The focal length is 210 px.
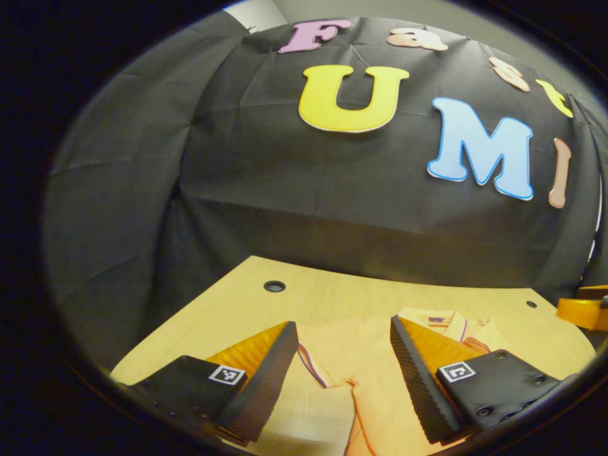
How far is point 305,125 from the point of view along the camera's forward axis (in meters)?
0.58

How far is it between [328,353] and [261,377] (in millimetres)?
286

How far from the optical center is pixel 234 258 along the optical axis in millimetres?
711

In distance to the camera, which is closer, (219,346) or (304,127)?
(219,346)

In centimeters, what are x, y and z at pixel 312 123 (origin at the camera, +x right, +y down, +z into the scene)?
(1.1, -37.9, 56.9)

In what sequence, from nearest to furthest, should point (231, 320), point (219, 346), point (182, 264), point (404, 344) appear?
1. point (404, 344)
2. point (219, 346)
3. point (231, 320)
4. point (182, 264)

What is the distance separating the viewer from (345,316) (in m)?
0.40

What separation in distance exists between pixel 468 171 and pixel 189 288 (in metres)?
1.22

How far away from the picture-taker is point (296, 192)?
604mm

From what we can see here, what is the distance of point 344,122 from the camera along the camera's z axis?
544mm

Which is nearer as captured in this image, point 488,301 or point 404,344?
point 404,344

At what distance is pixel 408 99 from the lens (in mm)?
474

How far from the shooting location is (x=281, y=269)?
61.1cm

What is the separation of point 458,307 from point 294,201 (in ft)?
2.00

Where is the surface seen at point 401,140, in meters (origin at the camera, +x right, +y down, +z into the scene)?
(0.279, -0.304, 0.504)

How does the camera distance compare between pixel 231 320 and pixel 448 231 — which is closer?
pixel 231 320

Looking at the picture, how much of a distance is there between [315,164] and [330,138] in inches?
4.09

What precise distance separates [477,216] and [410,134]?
1.181 ft

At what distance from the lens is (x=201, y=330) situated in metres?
0.31

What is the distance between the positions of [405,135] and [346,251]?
0.45 meters

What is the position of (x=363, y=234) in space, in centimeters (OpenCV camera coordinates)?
(17.3, 2.2, 57.0)

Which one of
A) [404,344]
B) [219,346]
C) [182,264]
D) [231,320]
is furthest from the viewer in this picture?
[182,264]

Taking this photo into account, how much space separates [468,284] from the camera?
50.2cm
